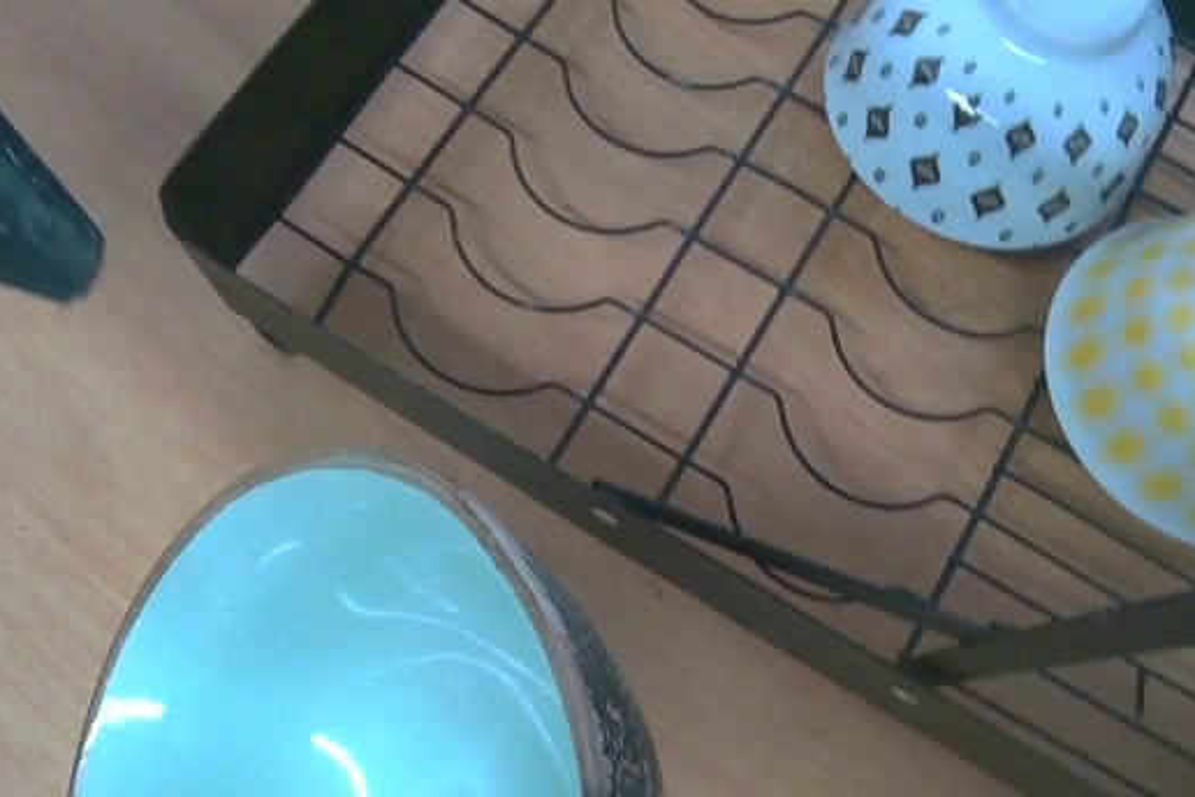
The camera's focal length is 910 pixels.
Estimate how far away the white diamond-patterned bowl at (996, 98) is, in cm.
28.7
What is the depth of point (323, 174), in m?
0.33
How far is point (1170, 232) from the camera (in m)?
0.28
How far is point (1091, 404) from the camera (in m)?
0.29
